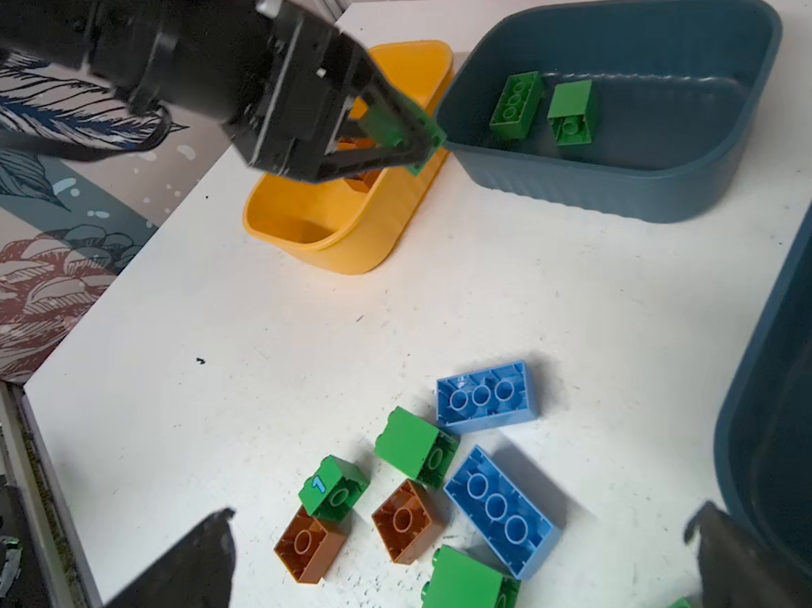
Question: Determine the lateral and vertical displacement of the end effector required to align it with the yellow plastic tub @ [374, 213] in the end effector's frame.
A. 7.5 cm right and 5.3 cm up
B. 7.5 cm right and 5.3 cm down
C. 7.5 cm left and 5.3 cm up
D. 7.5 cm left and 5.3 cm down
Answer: D

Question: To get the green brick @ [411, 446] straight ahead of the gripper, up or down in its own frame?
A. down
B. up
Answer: A

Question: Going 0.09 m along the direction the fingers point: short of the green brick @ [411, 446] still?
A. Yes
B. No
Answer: A

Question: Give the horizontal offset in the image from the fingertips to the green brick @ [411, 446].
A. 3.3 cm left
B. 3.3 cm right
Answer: A

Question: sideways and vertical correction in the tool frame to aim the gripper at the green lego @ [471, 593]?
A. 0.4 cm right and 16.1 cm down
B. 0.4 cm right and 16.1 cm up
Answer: A

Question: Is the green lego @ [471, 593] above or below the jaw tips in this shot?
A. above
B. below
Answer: B

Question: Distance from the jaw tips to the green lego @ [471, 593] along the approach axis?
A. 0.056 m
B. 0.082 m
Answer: B

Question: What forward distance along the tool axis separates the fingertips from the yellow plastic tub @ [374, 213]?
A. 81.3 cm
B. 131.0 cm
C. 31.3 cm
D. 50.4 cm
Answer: C

